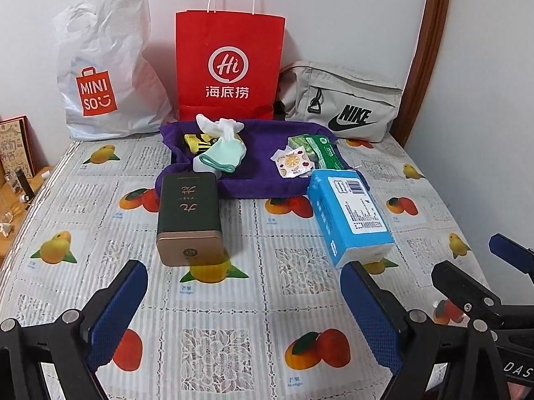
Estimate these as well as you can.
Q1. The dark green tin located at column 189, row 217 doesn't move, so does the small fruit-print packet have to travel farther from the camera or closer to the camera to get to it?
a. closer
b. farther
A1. a

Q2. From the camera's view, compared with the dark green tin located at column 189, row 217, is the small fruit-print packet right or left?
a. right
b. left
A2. a

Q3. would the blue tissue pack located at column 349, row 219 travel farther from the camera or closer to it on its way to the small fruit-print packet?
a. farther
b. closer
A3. a

